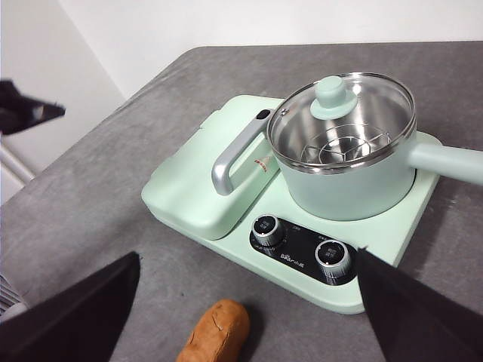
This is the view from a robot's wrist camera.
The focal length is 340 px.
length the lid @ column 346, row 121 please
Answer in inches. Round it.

6 in

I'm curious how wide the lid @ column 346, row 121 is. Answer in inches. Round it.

4 in

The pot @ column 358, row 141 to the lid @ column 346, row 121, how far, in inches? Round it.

1 in

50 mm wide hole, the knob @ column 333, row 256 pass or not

Yes

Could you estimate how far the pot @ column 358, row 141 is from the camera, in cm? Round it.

38 cm

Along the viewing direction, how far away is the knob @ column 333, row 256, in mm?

341 mm

